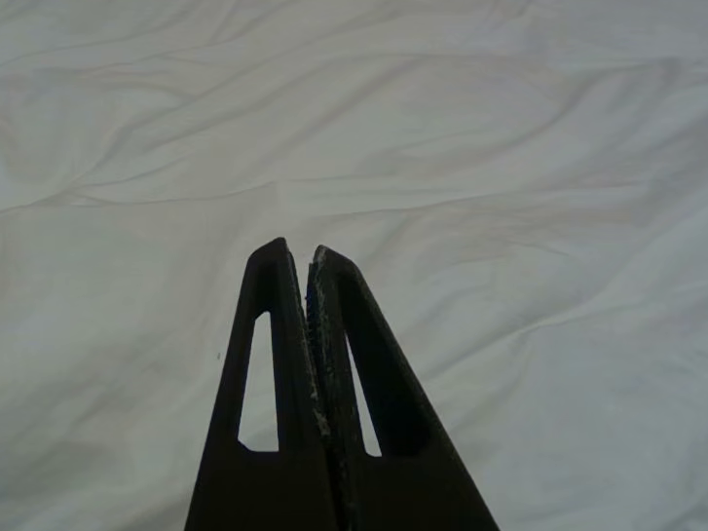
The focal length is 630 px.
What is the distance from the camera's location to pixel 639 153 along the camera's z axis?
53.2 centimetres

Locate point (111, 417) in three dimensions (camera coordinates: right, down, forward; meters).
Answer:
(-0.150, 0.094, 0.366)

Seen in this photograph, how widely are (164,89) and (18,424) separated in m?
0.309

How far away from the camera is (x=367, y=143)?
1.684 feet

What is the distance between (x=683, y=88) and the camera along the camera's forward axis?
0.611 m

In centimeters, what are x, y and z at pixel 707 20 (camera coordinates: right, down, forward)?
(37.9, -26.5, 75.5)

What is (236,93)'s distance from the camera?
54.3 cm

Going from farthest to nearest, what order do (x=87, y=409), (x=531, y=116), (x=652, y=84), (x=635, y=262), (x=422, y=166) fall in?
(x=652, y=84) > (x=531, y=116) > (x=422, y=166) > (x=635, y=262) > (x=87, y=409)

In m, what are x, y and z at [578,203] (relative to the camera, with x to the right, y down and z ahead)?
(0.157, -0.044, 0.478)

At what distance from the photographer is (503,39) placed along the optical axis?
0.687m

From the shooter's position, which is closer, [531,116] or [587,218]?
[587,218]

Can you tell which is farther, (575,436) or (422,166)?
(422,166)

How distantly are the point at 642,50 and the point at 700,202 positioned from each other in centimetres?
25.9

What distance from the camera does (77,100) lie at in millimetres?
498

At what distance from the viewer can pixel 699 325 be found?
16.97 inches

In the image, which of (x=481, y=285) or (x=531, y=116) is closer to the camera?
(x=481, y=285)

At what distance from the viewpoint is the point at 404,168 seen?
0.496m

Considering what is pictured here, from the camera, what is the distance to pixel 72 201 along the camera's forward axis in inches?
16.63

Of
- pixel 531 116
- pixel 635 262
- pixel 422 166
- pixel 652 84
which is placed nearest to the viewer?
pixel 635 262

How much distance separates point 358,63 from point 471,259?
0.274 m

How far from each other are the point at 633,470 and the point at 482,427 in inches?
3.66

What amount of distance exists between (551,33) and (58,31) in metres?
0.516

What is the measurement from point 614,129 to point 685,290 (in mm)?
174
